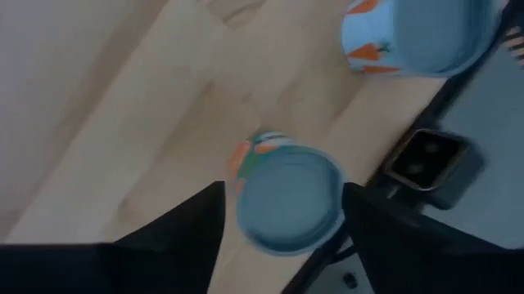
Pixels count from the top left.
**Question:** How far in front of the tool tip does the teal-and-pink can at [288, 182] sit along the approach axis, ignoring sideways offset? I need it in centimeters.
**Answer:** about 3.9 centimeters

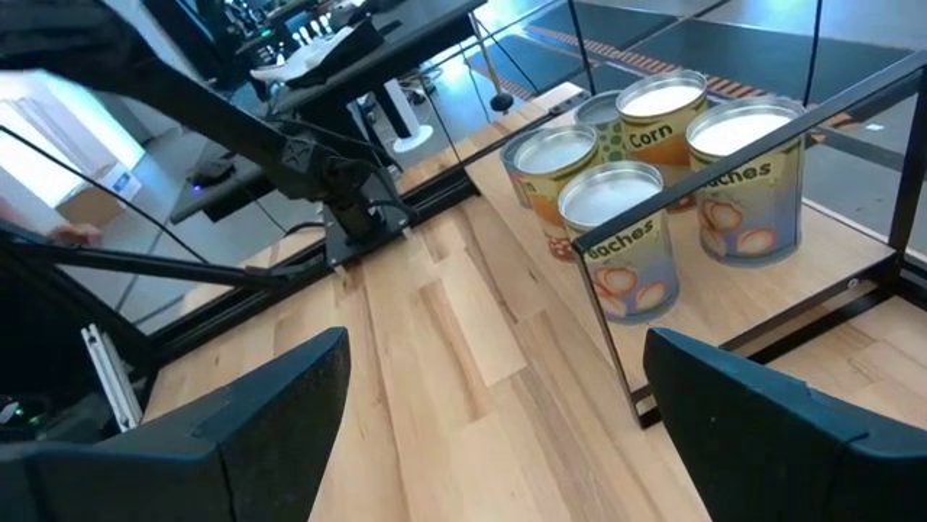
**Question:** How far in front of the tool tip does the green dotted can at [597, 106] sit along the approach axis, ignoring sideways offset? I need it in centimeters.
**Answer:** about 41.7 centimeters

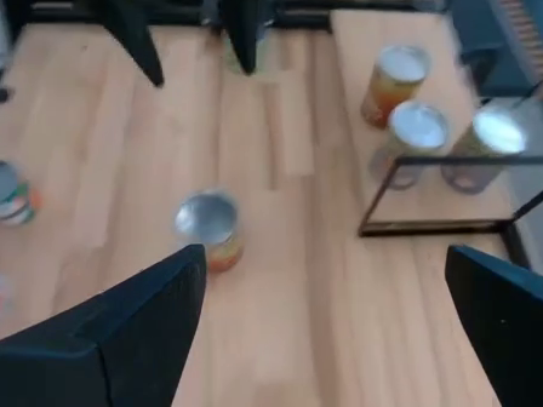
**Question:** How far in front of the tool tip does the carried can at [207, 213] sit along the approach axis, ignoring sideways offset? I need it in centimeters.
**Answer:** about 28.8 centimeters

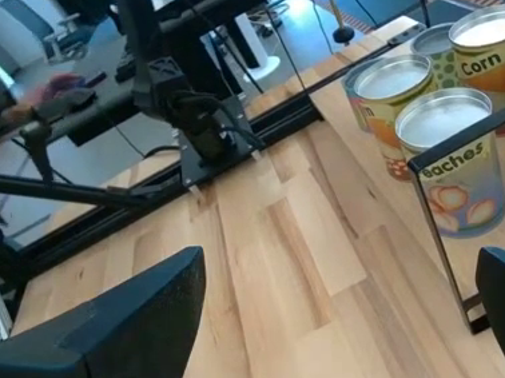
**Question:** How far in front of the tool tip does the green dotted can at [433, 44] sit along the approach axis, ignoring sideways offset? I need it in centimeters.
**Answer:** about 36.7 centimeters

